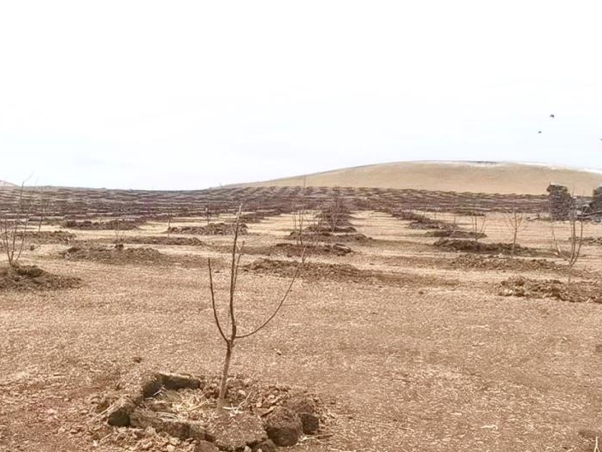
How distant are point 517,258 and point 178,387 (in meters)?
13.9

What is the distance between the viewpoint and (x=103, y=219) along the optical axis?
3296 cm

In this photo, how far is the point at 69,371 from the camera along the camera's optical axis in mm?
6348

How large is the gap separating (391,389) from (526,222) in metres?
31.6

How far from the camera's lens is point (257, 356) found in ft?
23.9

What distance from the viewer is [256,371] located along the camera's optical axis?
21.9ft

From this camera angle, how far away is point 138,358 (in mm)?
6927

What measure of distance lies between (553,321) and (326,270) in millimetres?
5682

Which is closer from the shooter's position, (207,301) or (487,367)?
(487,367)

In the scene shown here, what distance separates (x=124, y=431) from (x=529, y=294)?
933 cm

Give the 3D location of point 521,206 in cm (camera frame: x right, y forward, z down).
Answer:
(1956, 5133, -171)

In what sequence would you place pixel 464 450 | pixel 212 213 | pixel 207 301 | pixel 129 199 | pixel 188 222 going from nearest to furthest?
pixel 464 450 < pixel 207 301 < pixel 188 222 < pixel 212 213 < pixel 129 199

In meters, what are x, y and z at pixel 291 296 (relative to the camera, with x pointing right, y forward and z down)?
(-0.21, 11.37, 1.44)

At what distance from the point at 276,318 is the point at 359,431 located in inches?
177

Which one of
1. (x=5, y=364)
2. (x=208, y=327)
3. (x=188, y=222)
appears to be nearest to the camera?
(x=5, y=364)

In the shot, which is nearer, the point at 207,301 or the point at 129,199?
the point at 207,301

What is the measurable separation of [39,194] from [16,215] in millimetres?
37013

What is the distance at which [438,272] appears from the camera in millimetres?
14875

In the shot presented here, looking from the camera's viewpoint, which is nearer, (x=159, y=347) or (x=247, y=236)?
(x=159, y=347)

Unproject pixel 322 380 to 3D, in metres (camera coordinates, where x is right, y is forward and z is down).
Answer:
(0.25, 6.53, 1.80)

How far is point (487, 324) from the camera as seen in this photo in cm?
945

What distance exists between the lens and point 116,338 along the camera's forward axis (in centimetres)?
783

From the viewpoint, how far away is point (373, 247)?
68.3ft
